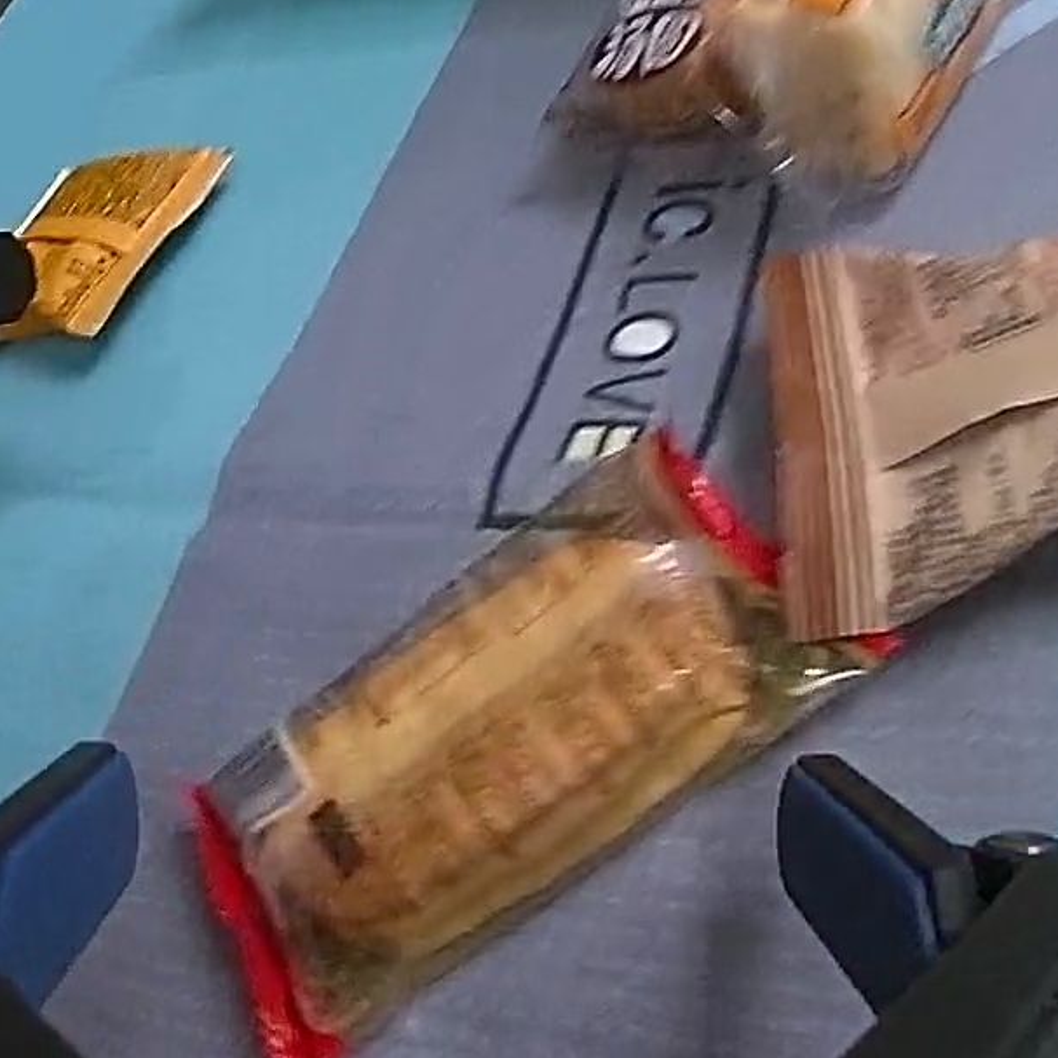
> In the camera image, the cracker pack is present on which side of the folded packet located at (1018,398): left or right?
left
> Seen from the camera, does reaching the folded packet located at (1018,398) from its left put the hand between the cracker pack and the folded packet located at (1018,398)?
yes
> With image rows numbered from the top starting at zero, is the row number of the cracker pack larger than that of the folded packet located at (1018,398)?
yes
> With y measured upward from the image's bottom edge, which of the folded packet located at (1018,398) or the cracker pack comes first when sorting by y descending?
the folded packet
